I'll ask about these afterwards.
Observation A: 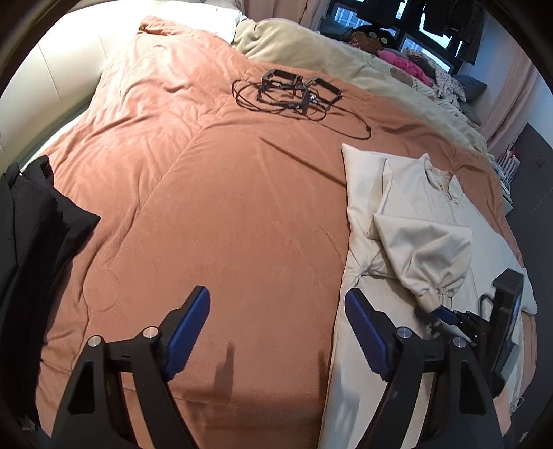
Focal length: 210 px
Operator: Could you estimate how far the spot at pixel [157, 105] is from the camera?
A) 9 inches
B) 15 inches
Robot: B
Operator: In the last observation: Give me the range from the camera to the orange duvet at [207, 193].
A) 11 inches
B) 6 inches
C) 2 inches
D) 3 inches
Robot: A
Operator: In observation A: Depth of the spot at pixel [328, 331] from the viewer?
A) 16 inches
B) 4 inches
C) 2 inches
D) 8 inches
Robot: D
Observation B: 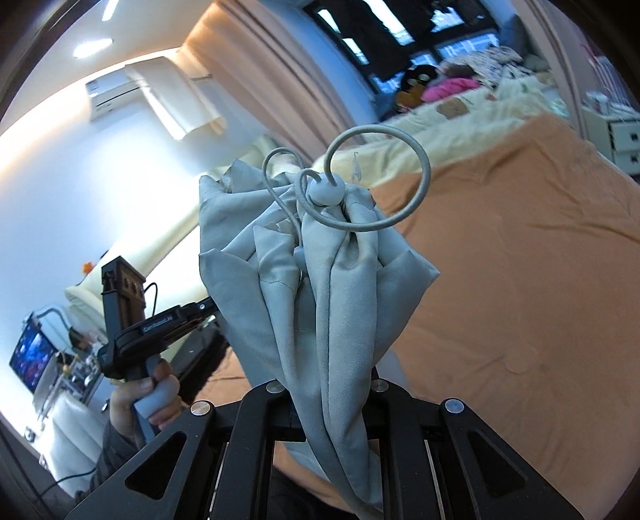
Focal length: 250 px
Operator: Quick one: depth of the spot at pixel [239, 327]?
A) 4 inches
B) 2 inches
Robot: A
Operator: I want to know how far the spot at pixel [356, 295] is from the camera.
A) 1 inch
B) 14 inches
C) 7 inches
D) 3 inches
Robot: D
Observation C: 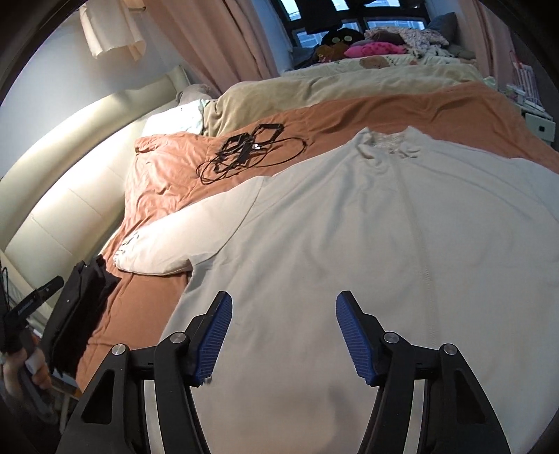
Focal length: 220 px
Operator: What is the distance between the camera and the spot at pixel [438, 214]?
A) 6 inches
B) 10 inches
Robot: B
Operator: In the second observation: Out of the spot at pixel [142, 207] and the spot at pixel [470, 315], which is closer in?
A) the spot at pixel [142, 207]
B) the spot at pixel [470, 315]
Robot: B
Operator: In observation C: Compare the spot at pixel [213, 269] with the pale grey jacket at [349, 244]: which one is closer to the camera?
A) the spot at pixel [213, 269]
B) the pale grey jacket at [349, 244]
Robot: B
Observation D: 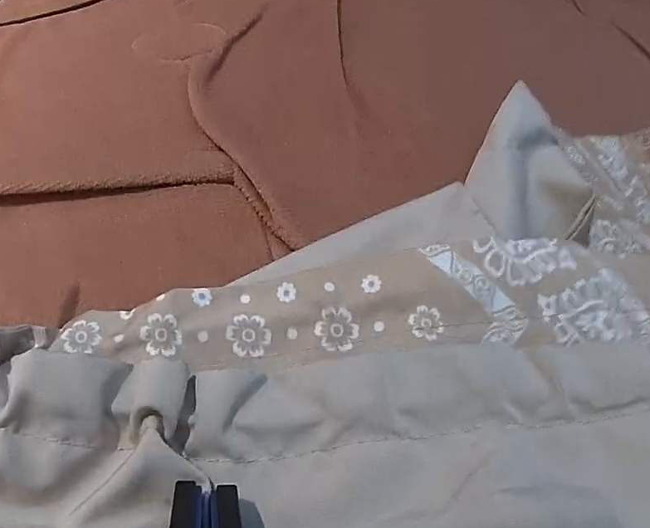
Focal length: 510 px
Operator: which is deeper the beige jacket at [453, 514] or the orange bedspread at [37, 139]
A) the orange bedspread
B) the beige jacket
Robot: A
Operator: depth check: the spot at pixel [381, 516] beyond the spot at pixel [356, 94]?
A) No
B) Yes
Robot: A
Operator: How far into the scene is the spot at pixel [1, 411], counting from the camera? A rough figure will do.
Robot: 4 inches
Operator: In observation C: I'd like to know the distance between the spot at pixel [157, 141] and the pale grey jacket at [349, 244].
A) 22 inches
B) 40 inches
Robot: B
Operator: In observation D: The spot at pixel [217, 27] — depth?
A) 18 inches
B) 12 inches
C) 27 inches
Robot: B
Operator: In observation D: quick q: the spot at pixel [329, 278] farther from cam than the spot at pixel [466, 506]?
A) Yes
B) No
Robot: A
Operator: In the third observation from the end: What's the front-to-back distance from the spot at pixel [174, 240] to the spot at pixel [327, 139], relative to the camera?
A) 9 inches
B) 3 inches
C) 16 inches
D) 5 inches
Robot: C
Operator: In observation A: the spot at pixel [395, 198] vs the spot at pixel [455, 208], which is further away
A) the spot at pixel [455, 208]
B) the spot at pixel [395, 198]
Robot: A
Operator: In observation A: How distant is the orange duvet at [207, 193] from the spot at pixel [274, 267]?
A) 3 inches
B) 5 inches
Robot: B
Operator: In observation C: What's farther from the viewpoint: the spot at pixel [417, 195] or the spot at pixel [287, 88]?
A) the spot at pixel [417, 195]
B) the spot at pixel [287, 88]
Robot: B
